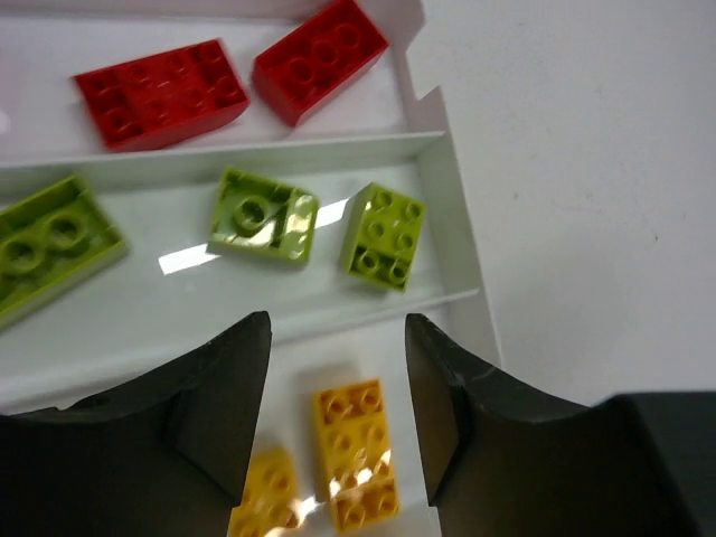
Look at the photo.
Q: What's the spatial distance between the green brick at (264, 217) and the green lego at (58, 239)? Round it.
A: Looks like 3 in.
Q: Would the green brick at (264, 217) go between two walls 1 in apart? Write 1 for yes and 0 for no.
A: 0
